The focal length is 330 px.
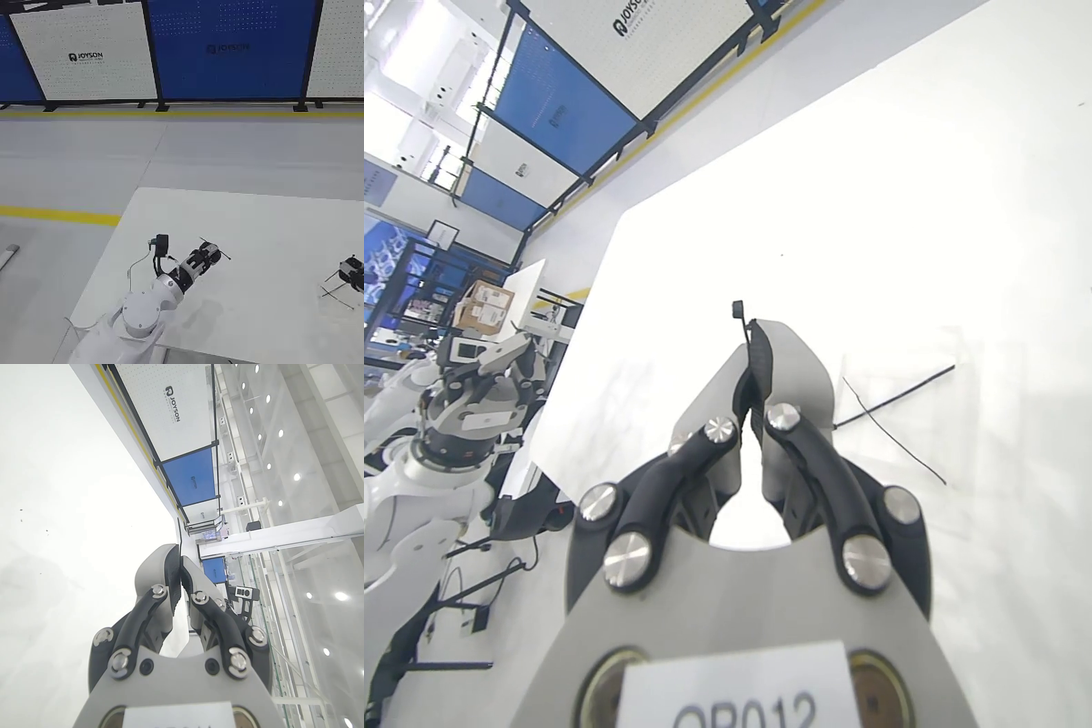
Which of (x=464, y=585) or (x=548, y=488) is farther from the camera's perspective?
(x=464, y=585)

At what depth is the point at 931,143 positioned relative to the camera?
0.245 metres

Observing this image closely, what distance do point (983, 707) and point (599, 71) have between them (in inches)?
139.97

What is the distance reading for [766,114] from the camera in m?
1.648

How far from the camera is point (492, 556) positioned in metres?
2.681

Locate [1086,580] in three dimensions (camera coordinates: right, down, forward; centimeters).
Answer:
(16.9, 10.2, 13.4)

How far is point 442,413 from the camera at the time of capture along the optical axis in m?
0.326

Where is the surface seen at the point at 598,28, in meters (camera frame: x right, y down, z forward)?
(-0.891, -2.336, 2.133)

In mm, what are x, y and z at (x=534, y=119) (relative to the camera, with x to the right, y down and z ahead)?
(-1868, -2395, 3095)

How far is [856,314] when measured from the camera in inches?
10.05

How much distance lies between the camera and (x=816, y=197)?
0.323 m

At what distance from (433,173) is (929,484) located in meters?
6.409

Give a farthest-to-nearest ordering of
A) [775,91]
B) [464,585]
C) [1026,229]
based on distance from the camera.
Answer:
[464,585] > [775,91] > [1026,229]

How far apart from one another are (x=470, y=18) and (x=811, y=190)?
5.888 m

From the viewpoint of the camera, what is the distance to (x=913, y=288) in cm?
22.7

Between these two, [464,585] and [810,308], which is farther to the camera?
[464,585]

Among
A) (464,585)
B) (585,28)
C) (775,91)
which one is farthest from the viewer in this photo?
(464,585)

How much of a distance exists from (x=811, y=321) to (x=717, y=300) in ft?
0.480

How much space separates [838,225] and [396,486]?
508 millimetres

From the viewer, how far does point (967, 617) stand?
0.161 m

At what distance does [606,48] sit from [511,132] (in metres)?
1.670

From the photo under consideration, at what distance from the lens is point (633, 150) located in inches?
115.97

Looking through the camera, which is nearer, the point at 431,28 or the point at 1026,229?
the point at 1026,229
